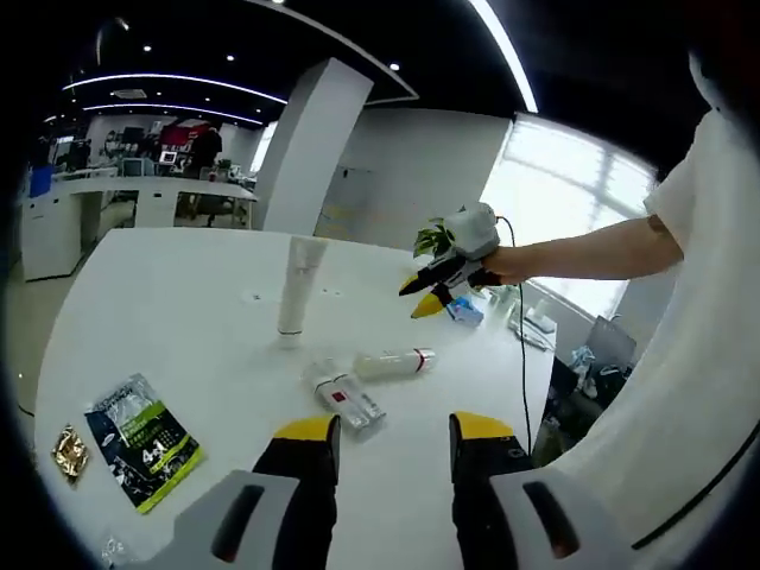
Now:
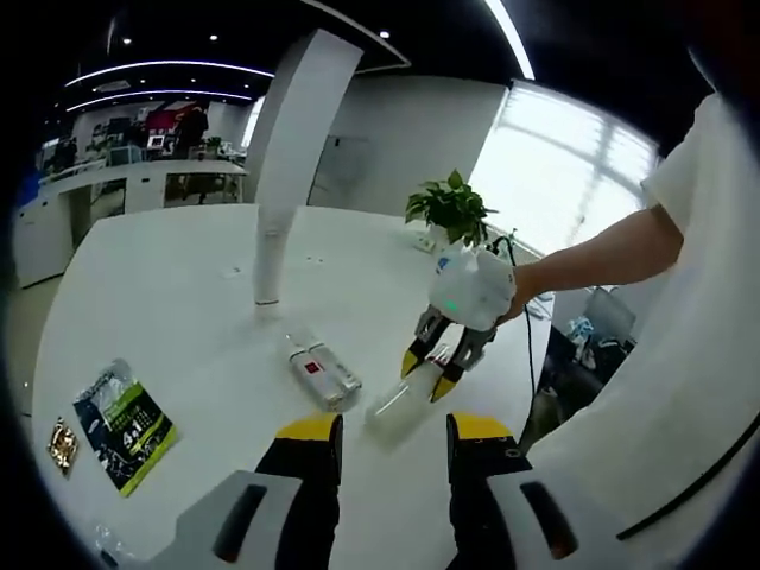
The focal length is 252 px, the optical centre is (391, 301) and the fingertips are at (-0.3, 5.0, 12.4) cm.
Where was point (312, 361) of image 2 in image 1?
[339, 391]
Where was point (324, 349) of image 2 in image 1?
[349, 380]
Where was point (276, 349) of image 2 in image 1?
[301, 377]
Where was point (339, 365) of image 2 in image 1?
[363, 395]
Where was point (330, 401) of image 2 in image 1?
[356, 428]
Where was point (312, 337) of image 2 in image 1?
[336, 368]
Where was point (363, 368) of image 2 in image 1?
[386, 399]
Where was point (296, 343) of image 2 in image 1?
[322, 373]
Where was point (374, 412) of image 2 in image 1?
[394, 436]
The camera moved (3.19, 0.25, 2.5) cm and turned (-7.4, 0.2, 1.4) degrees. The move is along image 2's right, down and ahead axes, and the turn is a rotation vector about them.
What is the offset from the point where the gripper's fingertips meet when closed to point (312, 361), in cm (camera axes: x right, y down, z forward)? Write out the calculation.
Match in image 1: (339, 391)
Lens distortion: small
Without the rotation = (339, 391) rotated by (7.4, -0.2, -1.4) degrees = (342, 357)
Shift in x = 342 - 312 = 30 px
Pixels from centre = 342 - 391 = -49 px
Depth = (focal length * move right - pixels from centre * move ahead) / shift = (252 * 3.19 - (-49) * 2.5) / 30 = (803.88 - (-122.5)) / 30 = 926.38 / 30 = 30.9 cm
Right of the camera: about -10.2 cm
Down from the camera: about 7.8 cm
From the fingertips = (right, down, depth) - fingertips = (-10.2, 7.8, 30.9) - (-0.3, 5.0, 12.4) = (-9.9, 2.8, 18.5) cm
Is that point where the fingertips would close? no
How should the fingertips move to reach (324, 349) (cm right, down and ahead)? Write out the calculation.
Match in image 1: (349, 380)
Lens distortion: small
Without the rotation = (349, 380) rotated by (7.4, -0.2, -1.4) degrees = (351, 346)
Shift in x = 351 - 324 = 27 px
Pixels from centre = 351 - 391 = -40 px
Depth = (focal length * move right - pixels from centre * move ahead) / shift = (252 * 3.19 - (-40) * 2.5) / 27 = (803.88 - (-100)) / 27 = 903.88 / 27 = 33.5 cm
Right of the camera: about -9.2 cm
Down from the camera: about 6.6 cm
From the fingertips = (right, down, depth) - fingertips = (-9.2, 6.6, 33.5) - (-0.3, 5.0, 12.4) = (-8.9, 1.6, 21.1) cm
Is that point where the fingertips would close? no
